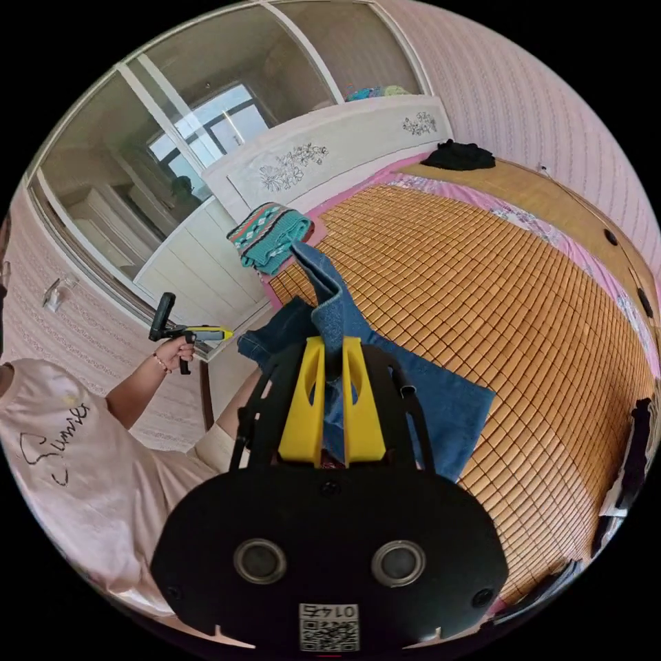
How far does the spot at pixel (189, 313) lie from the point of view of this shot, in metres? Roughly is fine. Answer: 1.20 metres
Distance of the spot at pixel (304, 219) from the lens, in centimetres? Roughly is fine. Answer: 57 centimetres
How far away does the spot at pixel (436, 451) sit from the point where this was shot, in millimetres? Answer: 254 millimetres
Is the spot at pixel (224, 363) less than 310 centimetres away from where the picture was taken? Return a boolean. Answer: true
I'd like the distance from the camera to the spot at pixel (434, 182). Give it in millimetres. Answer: 690 millimetres
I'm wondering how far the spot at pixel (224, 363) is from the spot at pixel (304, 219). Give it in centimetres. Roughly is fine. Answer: 135 centimetres
